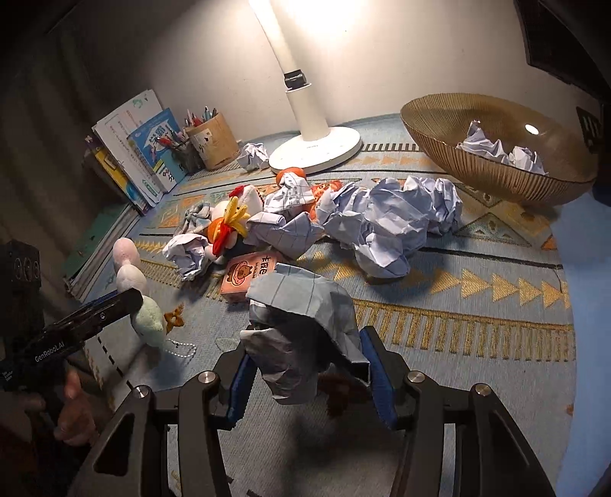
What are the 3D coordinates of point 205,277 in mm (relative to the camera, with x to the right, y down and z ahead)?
(-121, 7, 259)

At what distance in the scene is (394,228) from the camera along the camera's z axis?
0.14 metres

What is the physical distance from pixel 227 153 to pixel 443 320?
52.4cm

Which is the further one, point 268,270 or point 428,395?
point 268,270

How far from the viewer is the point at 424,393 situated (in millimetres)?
63

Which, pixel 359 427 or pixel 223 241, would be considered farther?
pixel 223 241

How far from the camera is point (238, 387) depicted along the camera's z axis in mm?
74

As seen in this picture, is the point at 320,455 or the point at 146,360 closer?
the point at 320,455

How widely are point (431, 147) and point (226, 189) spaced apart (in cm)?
34.4

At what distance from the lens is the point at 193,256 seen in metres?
0.23

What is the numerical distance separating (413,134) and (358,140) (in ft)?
0.45

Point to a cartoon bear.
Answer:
(248, 277)

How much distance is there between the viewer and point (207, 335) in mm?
206

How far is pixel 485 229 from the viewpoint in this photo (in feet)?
0.57

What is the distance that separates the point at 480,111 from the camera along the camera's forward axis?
9.47 inches

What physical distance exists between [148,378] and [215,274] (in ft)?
0.48

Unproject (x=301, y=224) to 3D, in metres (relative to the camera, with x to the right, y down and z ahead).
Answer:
(-0.005, -0.038, 0.190)

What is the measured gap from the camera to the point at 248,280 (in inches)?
7.95

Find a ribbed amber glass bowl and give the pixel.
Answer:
(497, 168)
